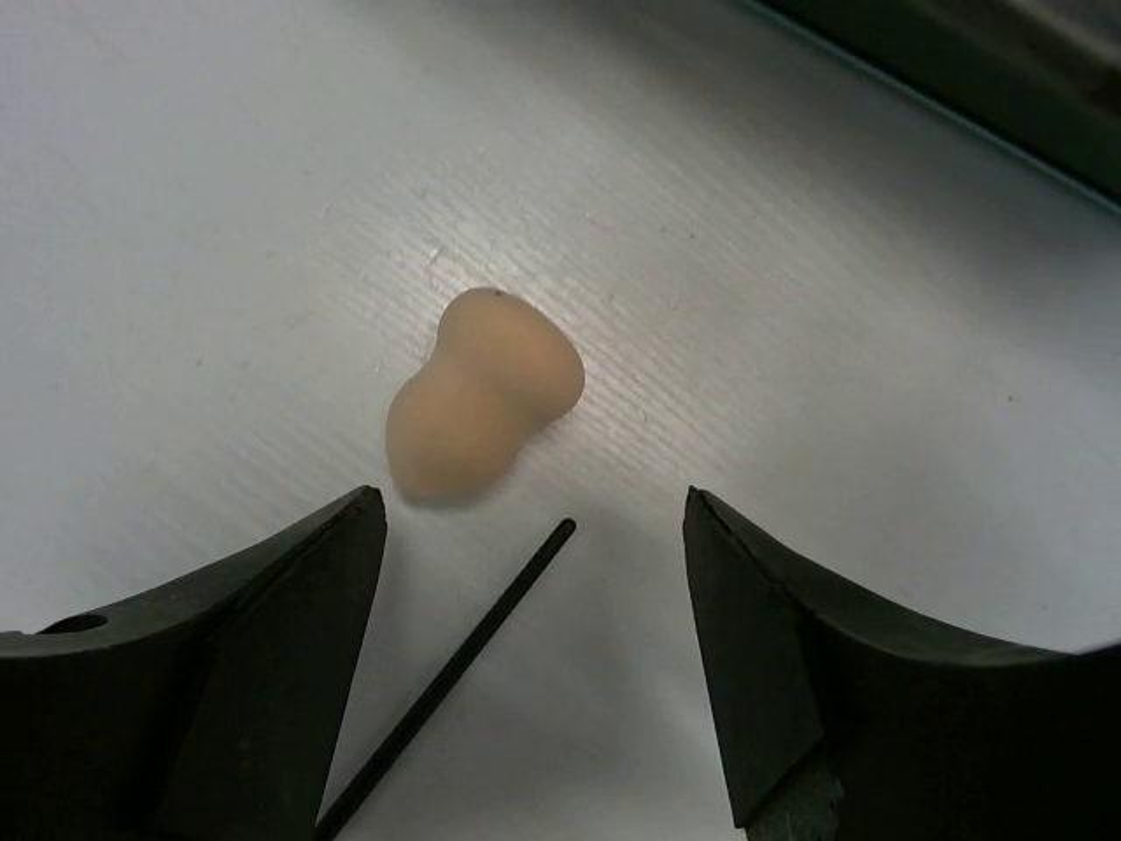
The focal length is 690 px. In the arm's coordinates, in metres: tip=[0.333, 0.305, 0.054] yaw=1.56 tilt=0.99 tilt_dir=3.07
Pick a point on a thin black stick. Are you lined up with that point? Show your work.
Thin black stick: at (447, 673)
Going straight down, the gripper lands at: (523, 505)
Offset right in the image: about -0.020 m
Offset up in the image: about -0.045 m
Image right, in the arm's axes = (cos(yaw), sin(yaw)) = (cos(1.56), sin(1.56)) = (0.011, 1.000)
Image up, in the arm's axes = (-sin(yaw), cos(yaw)) = (-1.000, 0.011)
Move = offset right * image right + offset up * image up = -0.020 * (0.011, 1.000) + (-0.045) * (-1.000, 0.011) = (0.045, -0.020) m
Goal = tip + move = (0.333, 0.305) + (0.045, -0.020) = (0.378, 0.285) m
Length of the move = sqrt(0.045^2 + (-0.020)^2) = 0.049 m
Lined up (within 0.02 m)? 0.049 >= 0.02, so no
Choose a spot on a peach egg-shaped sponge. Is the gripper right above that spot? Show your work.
Peach egg-shaped sponge: at (477, 395)
Going straight down, the gripper lands at: (523, 505)
Offset right in the image: about -0.013 m
Offset up in the image: about 0.025 m
Image right, in the arm's axes = (cos(yaw), sin(yaw)) = (cos(1.56), sin(1.56)) = (0.011, 1.000)
Image up, in the arm's axes = (-sin(yaw), cos(yaw)) = (-1.000, 0.011)
Move = offset right * image right + offset up * image up = -0.013 * (0.011, 1.000) + 0.025 * (-1.000, 0.011) = (-0.025, -0.013) m
Goal = tip + move = (0.333, 0.305) + (-0.025, -0.013) = (0.308, 0.292) m
Length of the move = sqrt((-0.025)^2 + (-0.013)^2) = 0.028 m
Lined up (within 0.02 m)? 0.028 >= 0.02, so no
